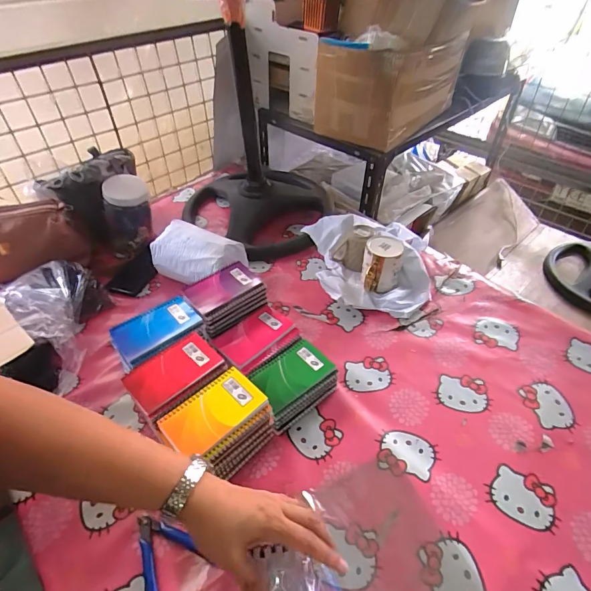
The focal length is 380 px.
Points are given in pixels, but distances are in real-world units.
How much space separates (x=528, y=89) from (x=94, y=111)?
1.44 metres

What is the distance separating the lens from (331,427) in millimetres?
609

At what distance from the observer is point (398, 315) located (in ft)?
2.53

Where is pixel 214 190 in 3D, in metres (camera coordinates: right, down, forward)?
(-0.233, -0.302, 1.109)

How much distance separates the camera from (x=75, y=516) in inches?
20.45

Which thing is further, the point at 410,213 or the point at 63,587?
the point at 410,213

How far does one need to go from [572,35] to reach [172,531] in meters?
1.81

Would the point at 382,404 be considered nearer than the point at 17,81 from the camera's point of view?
Yes

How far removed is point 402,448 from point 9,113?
3.281 ft

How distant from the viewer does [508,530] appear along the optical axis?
500mm

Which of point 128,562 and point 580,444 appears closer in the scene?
point 128,562

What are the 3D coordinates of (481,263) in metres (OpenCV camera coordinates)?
(0.667, -0.116, 1.374)

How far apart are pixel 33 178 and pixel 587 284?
161.6 cm

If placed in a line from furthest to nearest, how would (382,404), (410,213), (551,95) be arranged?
(551,95) → (410,213) → (382,404)

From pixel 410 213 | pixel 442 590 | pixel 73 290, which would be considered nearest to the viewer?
pixel 442 590

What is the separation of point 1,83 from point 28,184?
0.645 feet

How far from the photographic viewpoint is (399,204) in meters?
1.15

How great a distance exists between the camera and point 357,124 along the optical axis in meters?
0.95

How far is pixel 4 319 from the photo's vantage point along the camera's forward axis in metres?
0.57

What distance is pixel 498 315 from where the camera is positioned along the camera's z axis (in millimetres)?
769

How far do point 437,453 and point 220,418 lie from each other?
327mm

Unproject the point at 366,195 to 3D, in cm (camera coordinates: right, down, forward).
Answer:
(19.0, -26.9, 103.3)

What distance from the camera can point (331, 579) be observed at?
466mm
